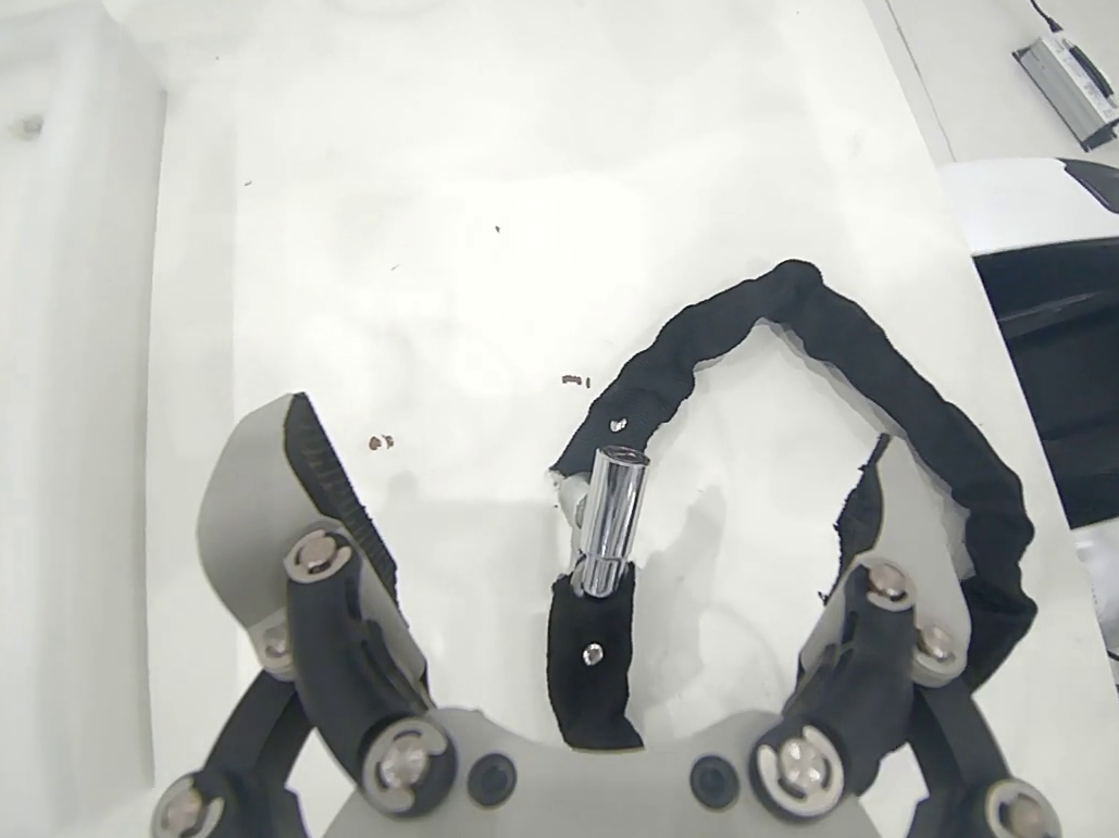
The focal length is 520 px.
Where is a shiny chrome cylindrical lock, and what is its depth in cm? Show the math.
Pixel: (618, 471)
Endpoints: (581, 516), (635, 527)
Size in the image = √((635 − 581)² + (527 − 516)²) = 55 px
Physical size ≈ 1.8 cm
Depth = focal length × physical size / size in the image = 520 × 1.8 / 55 = 17.0 cm
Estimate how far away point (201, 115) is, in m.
0.230
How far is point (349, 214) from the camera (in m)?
0.226
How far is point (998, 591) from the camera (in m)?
0.194
